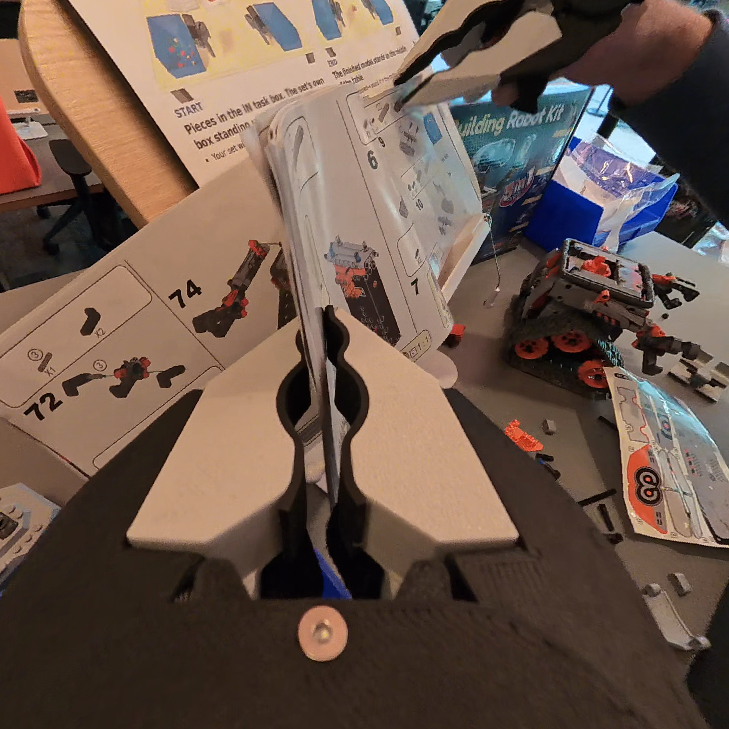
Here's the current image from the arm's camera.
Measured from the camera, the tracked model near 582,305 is 45.4 cm away.
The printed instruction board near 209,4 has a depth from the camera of 18.1 cm.
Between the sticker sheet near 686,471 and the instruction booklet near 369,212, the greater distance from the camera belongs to the sticker sheet.
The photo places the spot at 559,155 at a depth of 57.8 cm.
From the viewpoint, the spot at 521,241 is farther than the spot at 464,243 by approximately 38.3 cm.
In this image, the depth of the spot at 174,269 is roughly 14.9 cm.
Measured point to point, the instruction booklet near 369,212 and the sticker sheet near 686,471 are 42.9 cm apart.
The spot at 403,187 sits 27.1 cm from the camera.
